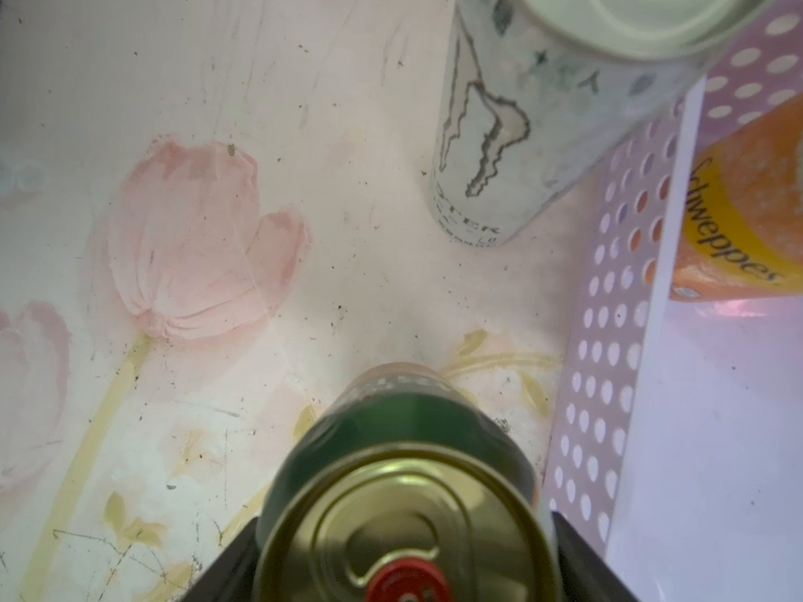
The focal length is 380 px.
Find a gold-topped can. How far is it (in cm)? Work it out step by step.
Pixel: (409, 572)
Endpoints: (261, 515), (537, 515)
Span in the image = 537 − 261 = 276 px
True span ≈ 5.1 cm
Depth = focal length × true span / span in the image = 380 × 5.1 / 276 = 7.0 cm
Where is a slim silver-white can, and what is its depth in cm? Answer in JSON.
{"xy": [565, 71], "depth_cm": 6.8}
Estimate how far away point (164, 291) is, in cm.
21.1
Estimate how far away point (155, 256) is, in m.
0.211
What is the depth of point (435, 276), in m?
0.208
